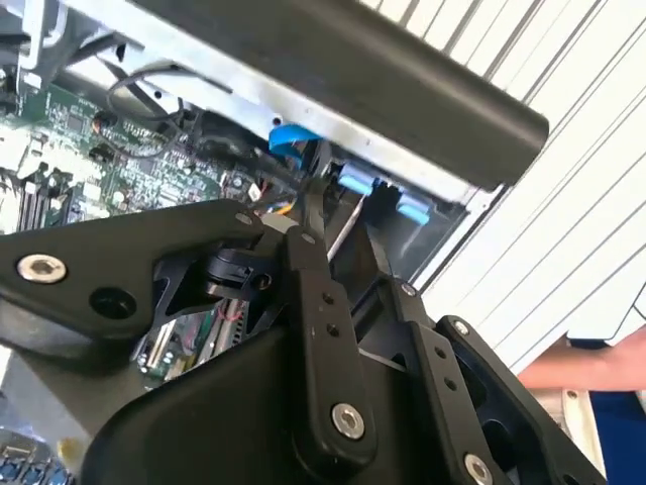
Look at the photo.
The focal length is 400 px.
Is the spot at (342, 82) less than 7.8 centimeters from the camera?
No.
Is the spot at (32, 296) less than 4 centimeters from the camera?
No.
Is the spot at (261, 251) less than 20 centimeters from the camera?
Yes.
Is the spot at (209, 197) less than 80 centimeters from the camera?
Yes.
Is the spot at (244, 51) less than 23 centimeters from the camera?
Yes.
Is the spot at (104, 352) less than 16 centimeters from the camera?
Yes.
